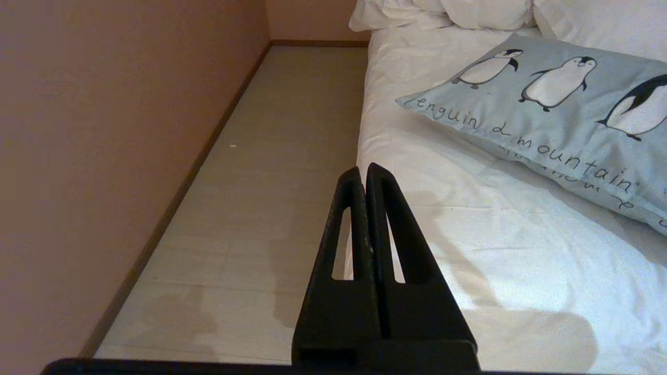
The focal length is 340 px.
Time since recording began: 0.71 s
Report the point-to-point distance between the spot at (415,177) and the wall at (105,130). I need it in cm. Return JSON. -> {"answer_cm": 83.5}
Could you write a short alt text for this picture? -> A black gripper points down beside a white bed with a penguin-print pillow in a narrow room.
Tell me the distance from the viewpoint to the spot at (211,129). I need it in cm. Return JSON. -> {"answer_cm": 150.3}
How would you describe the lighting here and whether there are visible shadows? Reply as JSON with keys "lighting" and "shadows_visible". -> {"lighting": "dim, warm indoor light", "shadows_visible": true}
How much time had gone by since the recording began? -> 0.71 s
Looking at this photo, what's the depth of the wall at (105,130), in cm? Return JSON. -> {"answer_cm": 90.6}
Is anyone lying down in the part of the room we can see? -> No, there is nobody in view.
Can you estimate how far the spot at (211,129) is from the spot at (277,269), in cm? Return JSON. -> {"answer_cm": 76.0}
